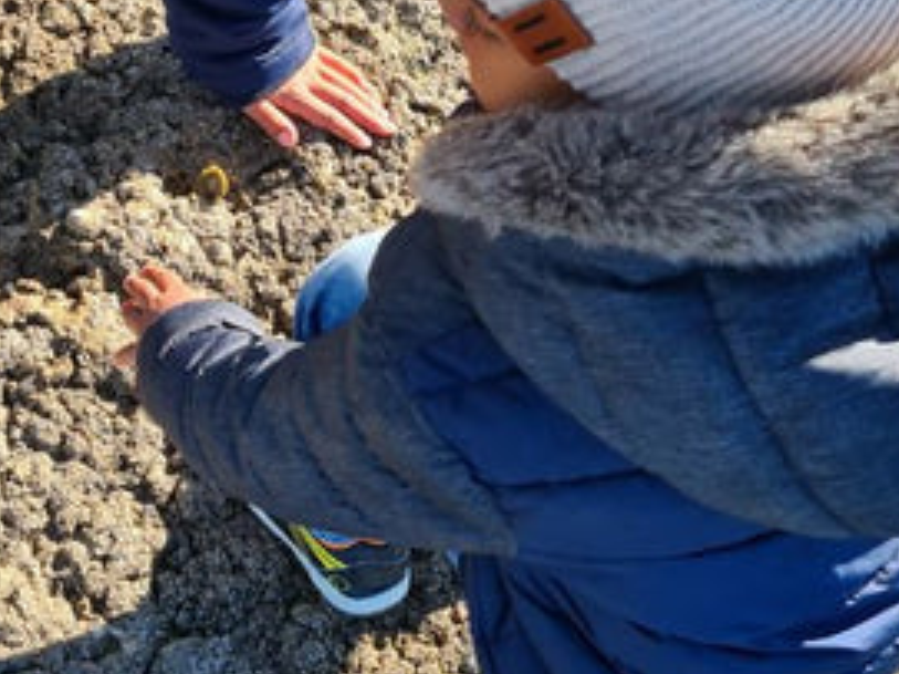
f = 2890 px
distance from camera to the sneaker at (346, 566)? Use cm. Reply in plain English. The estimated depth of the sneaker at (346, 566) from the camera is 174 centimetres.
